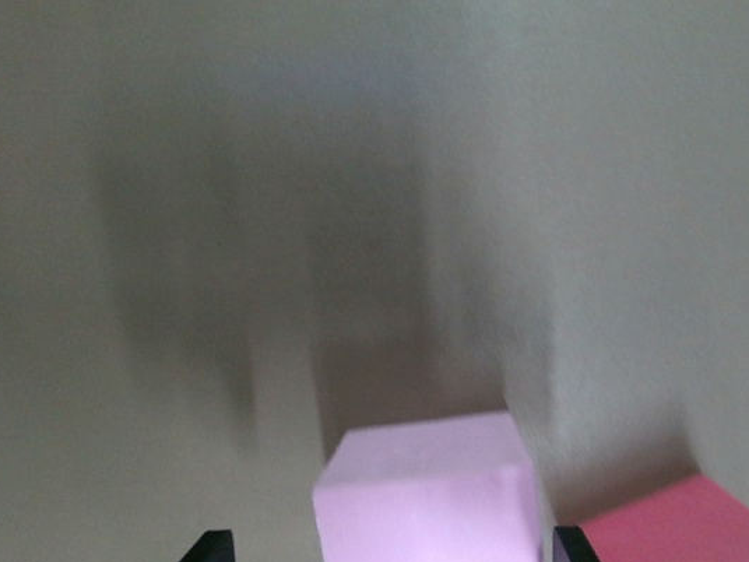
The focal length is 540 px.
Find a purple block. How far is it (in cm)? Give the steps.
Location: (425, 503)
Endpoints: (325, 561), (540, 536)
Size in the image = sqrt((540 - 325)^2 + (561 - 536)^2) = 216 px
Real size: about 5.8 cm
Depth = focal length * real size / size in the image = 540 * 5.8 / 216 = 14.5 cm
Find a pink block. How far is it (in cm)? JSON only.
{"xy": [689, 544], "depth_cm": 17.2}
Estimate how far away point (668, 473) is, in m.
0.21
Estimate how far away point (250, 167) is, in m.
0.19
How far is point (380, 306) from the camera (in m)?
0.20
